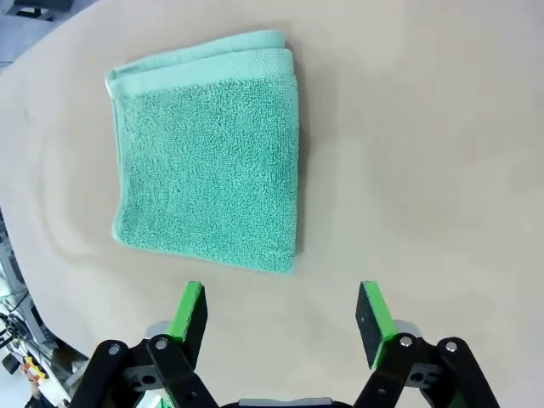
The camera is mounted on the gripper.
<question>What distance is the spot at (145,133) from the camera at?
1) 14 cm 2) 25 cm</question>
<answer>2)</answer>
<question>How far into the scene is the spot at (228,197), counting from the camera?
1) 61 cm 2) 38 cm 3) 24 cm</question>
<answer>3)</answer>
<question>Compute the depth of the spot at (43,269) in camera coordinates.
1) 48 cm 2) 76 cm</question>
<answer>1)</answer>
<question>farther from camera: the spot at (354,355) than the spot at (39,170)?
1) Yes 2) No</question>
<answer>2)</answer>
